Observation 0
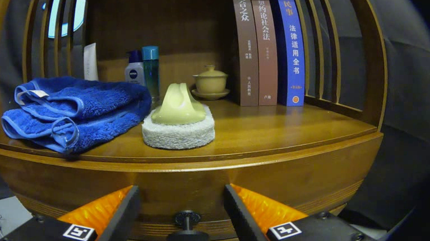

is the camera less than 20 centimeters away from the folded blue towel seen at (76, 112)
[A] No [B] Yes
[B] Yes
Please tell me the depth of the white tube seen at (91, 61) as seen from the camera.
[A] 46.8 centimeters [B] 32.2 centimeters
[B] 32.2 centimeters
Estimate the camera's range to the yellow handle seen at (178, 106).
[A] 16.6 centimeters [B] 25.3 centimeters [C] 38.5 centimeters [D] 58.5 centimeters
[A] 16.6 centimeters
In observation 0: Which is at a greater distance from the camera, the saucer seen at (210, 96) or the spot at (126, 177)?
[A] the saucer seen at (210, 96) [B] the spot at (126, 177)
[A] the saucer seen at (210, 96)
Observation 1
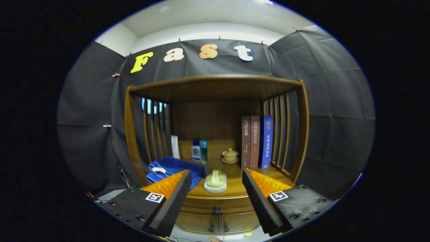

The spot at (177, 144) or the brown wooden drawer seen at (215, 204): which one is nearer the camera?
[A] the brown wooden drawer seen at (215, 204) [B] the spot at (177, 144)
[A] the brown wooden drawer seen at (215, 204)
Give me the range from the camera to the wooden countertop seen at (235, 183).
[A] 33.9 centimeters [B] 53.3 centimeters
[A] 33.9 centimeters
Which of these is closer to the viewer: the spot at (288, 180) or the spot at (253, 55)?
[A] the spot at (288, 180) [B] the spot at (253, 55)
[A] the spot at (288, 180)
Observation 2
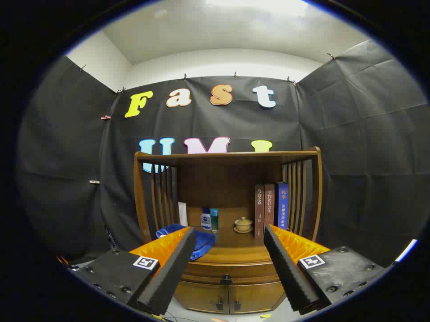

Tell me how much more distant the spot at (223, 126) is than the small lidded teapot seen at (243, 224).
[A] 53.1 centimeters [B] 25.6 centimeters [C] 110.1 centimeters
[A] 53.1 centimeters
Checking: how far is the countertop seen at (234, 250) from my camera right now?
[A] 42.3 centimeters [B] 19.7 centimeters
[A] 42.3 centimeters
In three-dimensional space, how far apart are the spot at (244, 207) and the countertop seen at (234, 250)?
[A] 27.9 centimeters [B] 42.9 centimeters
[A] 27.9 centimeters
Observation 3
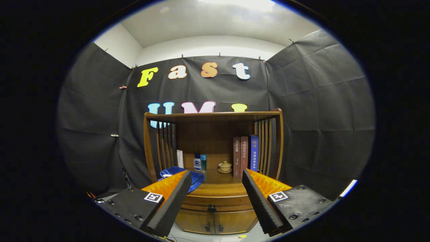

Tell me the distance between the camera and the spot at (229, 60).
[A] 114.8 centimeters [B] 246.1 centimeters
[A] 114.8 centimeters
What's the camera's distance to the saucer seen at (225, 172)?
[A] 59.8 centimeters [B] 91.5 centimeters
[A] 59.8 centimeters
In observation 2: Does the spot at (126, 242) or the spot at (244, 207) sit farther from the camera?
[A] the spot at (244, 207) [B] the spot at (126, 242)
[B] the spot at (126, 242)
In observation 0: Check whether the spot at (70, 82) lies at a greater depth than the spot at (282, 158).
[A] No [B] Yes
[B] Yes
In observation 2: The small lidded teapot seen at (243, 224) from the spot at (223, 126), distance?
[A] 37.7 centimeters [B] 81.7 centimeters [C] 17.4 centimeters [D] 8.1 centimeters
[B] 81.7 centimeters
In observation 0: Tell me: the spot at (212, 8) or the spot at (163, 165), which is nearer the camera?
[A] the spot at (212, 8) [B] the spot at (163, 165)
[B] the spot at (163, 165)
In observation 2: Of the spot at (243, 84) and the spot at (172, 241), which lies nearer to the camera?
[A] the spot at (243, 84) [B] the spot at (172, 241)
[B] the spot at (172, 241)
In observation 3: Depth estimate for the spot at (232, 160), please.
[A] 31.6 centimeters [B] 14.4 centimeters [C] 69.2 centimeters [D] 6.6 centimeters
[C] 69.2 centimeters
